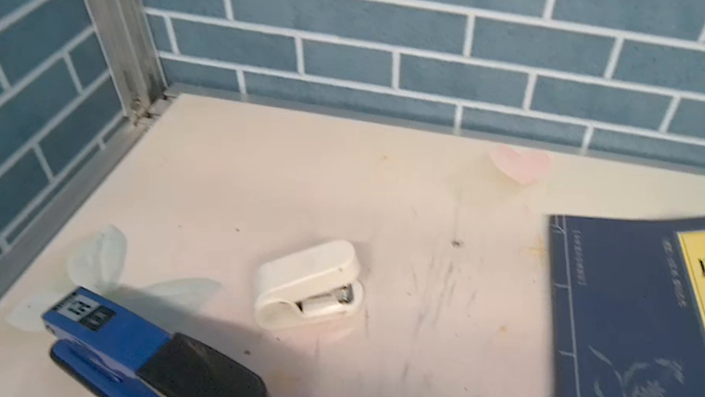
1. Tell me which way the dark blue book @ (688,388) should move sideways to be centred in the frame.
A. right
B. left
B
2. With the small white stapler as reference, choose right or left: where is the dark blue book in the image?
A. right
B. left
A
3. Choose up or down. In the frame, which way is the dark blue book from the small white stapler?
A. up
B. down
B
